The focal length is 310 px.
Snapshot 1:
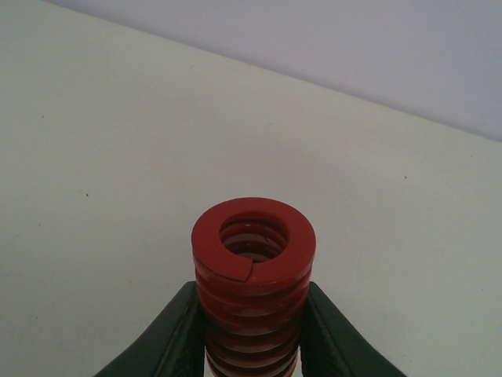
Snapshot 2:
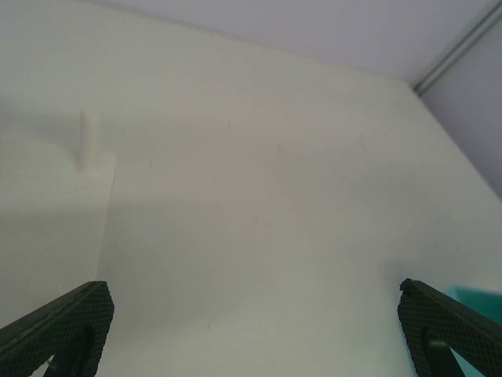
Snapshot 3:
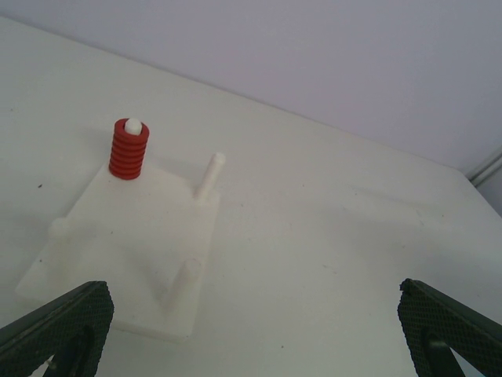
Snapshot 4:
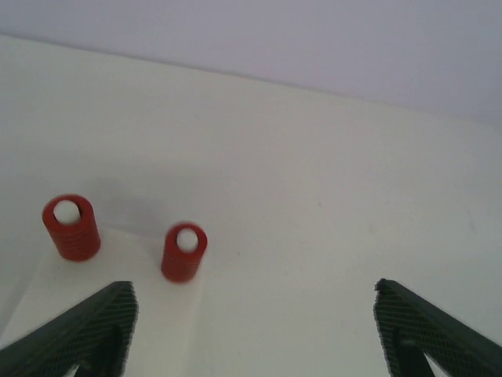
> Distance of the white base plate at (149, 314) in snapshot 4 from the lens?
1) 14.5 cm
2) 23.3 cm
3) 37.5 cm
2)
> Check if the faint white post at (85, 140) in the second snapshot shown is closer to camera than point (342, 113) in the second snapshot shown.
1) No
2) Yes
2)
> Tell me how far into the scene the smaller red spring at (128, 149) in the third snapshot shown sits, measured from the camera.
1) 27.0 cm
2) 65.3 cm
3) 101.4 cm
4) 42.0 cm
1)
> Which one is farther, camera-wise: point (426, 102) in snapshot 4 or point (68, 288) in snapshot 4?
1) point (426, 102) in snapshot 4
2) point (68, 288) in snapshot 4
1)
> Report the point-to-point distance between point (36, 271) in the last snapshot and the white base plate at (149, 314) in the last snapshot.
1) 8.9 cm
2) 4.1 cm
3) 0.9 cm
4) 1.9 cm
1)
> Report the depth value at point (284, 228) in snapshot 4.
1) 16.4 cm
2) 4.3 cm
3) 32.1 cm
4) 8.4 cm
3)
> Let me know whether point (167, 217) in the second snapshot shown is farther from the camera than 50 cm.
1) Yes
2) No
2)
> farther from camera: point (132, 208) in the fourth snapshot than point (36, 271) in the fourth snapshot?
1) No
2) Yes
2)
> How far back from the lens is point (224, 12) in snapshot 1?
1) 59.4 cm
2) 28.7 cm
2)
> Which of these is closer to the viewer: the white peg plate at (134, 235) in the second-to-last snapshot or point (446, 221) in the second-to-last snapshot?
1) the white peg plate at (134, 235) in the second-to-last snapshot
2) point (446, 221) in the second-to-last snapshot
1)
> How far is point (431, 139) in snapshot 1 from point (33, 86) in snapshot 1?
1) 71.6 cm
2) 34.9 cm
2)
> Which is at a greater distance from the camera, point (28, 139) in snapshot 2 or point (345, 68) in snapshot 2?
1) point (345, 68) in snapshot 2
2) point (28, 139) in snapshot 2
1)
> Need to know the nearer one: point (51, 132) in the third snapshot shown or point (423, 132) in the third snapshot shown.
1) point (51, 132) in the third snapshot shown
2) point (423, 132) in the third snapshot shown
1)
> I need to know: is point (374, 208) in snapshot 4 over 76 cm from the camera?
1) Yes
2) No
2)
